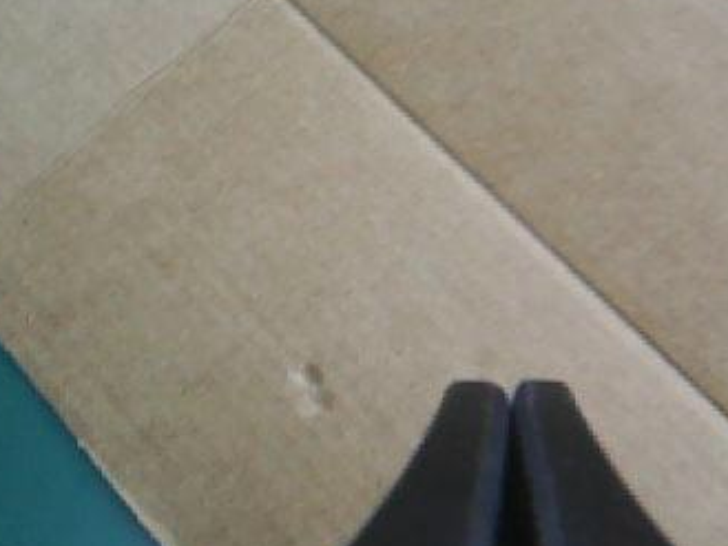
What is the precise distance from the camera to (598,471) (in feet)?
0.320

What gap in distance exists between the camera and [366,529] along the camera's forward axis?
0.295 ft

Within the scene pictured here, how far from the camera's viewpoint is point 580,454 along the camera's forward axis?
100 mm

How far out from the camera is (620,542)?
86 mm

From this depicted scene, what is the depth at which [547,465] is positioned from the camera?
0.321ft
